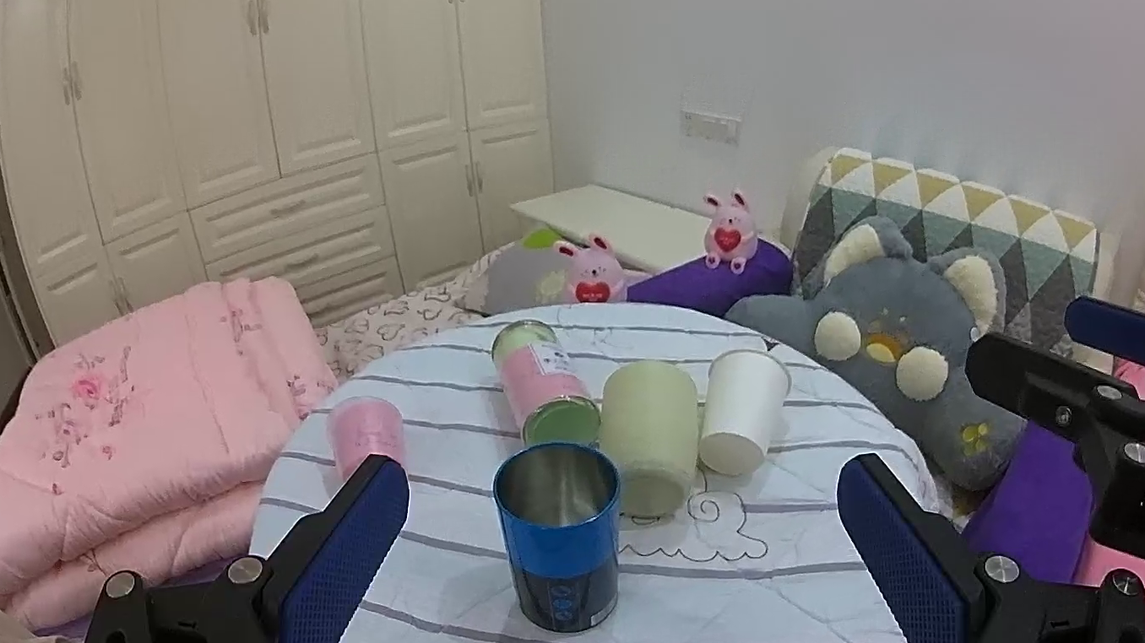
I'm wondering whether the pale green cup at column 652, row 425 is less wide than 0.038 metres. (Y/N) N
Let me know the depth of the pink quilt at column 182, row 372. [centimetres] 80.1 centimetres or so.
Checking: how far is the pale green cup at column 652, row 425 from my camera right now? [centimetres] Around 36.0 centimetres.
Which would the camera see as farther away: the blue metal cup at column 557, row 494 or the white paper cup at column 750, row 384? That would be the white paper cup.
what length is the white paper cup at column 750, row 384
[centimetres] I'd say 10.3 centimetres.
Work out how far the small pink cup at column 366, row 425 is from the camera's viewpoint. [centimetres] About 37.1 centimetres.
